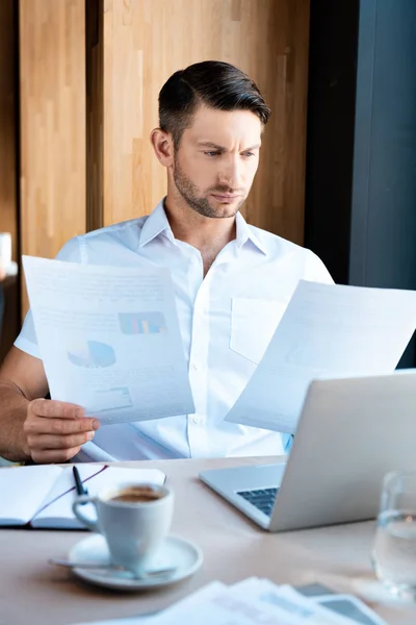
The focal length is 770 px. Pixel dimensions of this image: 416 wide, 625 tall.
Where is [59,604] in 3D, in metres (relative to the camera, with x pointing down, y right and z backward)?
(0.30, -0.15, -0.79)

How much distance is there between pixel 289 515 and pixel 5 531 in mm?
363

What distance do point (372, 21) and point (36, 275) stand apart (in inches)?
63.2

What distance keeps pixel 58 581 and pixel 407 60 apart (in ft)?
6.65

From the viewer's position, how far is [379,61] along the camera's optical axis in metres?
2.34

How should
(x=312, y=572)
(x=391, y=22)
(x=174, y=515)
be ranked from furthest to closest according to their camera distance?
(x=391, y=22)
(x=174, y=515)
(x=312, y=572)

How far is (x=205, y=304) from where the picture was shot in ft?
5.69

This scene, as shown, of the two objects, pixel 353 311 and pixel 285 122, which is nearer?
pixel 353 311

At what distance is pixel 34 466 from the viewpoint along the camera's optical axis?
1.21 metres

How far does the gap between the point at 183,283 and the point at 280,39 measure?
3.89 ft

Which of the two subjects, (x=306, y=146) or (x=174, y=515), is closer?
(x=174, y=515)

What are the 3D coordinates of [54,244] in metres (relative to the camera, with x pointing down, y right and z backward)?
(-0.25, -0.57, -2.83)

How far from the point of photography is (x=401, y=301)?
4.35 feet

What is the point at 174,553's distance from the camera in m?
0.87

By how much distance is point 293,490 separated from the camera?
951mm

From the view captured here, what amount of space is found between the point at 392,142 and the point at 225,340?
1040 millimetres

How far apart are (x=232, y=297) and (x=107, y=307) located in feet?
1.90

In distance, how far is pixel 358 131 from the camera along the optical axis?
236 centimetres

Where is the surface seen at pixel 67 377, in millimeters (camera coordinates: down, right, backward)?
(104, -224, -1222)

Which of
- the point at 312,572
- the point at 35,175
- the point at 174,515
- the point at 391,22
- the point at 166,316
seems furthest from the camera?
the point at 35,175

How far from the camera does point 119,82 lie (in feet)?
7.89

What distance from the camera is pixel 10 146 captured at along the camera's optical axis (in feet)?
9.57

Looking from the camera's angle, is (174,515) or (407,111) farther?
(407,111)
